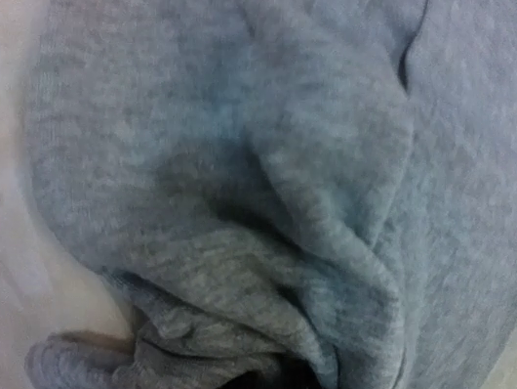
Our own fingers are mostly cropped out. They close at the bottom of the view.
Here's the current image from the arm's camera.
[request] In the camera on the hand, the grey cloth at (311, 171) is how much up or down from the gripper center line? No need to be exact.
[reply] up by 61 mm
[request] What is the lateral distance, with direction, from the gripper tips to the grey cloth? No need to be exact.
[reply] right by 10 mm
